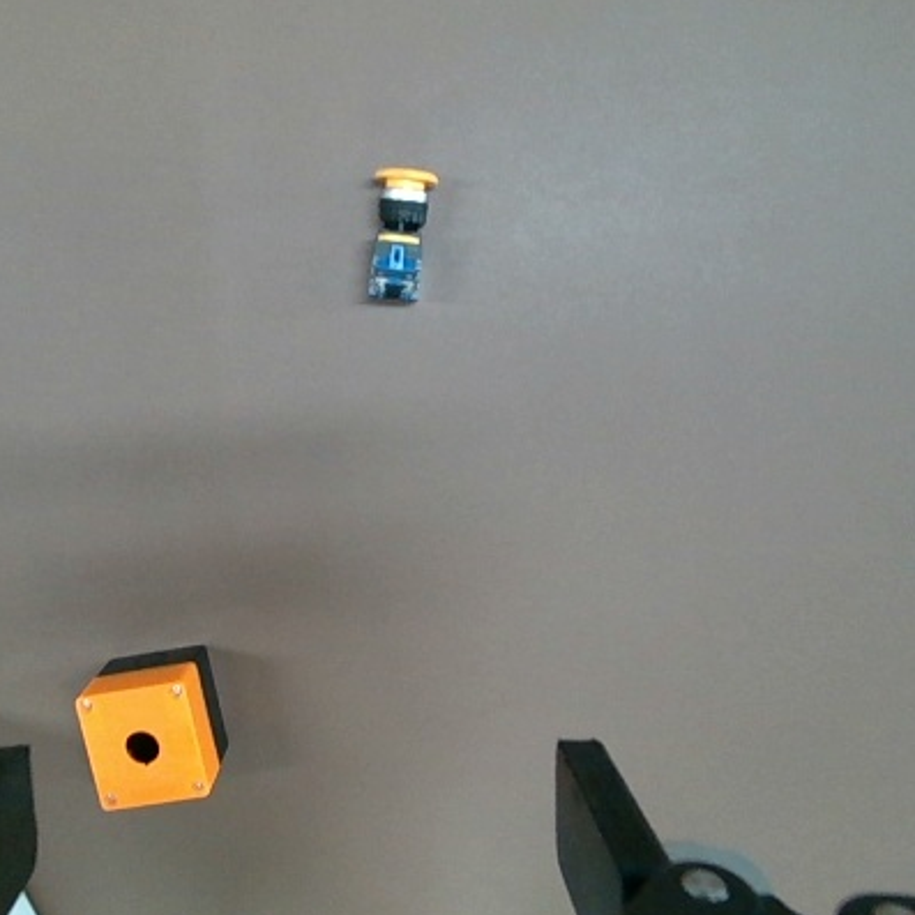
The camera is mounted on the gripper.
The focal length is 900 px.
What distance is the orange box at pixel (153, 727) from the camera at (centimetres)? Around 55.2 centimetres
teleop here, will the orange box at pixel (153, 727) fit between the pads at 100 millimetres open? Yes
